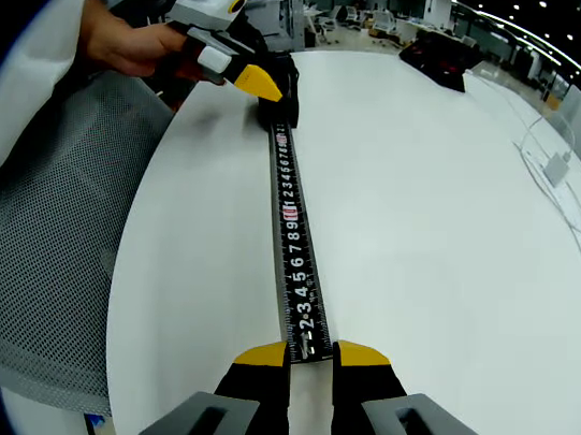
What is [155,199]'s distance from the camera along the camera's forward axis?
0.204 meters

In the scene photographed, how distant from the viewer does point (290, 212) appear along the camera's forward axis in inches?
6.64

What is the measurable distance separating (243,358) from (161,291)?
107 mm

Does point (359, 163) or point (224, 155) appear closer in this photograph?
point (359, 163)

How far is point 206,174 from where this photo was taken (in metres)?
0.213

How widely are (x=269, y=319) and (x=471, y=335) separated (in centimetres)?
14.6

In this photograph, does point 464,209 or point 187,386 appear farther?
point 464,209

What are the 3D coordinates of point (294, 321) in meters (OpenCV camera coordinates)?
(0.001, 0.057, 0.115)

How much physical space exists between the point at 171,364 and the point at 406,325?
16.4 centimetres

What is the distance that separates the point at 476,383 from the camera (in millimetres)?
85

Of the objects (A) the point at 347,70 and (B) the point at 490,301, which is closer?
(B) the point at 490,301

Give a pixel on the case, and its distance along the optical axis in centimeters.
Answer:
[284,89], 22.1 centimeters

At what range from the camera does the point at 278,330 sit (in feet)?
0.427

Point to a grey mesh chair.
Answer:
(56, 225)

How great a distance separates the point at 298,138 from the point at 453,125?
219 millimetres

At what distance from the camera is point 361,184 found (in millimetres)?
187

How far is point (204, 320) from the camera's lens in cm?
13.7

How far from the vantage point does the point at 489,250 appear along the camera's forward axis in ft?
0.453

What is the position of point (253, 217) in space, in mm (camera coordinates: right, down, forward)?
(-29, 0, 179)
